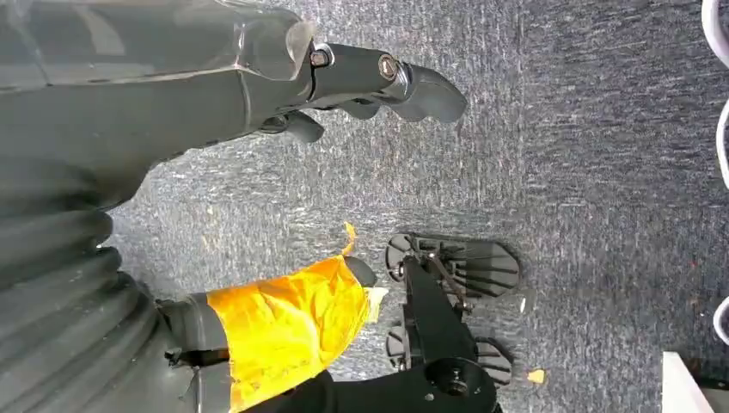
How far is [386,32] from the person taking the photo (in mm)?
657

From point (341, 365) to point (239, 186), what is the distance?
48.8 centimetres

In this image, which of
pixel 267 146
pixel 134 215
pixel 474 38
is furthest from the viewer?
pixel 134 215

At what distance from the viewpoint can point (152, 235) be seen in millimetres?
1098

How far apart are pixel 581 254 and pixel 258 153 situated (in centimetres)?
68.2

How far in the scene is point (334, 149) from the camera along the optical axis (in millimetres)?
750

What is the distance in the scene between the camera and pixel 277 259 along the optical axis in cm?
87.6

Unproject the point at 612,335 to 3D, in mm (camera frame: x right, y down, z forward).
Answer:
(380, 201, 573)

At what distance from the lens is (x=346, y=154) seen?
74.0cm

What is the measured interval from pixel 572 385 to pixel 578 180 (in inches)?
13.65

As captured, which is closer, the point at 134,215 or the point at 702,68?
the point at 702,68

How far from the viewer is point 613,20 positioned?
50.3cm

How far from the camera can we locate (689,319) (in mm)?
522

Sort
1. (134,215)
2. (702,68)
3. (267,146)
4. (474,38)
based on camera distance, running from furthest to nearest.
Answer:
(134,215)
(267,146)
(474,38)
(702,68)

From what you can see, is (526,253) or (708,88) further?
(526,253)

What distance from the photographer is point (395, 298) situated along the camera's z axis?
2.446 feet

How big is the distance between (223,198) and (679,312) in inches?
36.51

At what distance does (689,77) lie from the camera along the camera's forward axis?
18.73 inches

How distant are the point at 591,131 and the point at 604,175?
0.227 ft

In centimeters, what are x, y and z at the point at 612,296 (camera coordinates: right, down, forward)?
(37.3, 13.6, 56.2)

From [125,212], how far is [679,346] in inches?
54.37

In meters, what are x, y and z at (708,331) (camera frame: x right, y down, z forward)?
(0.479, 0.175, 0.516)
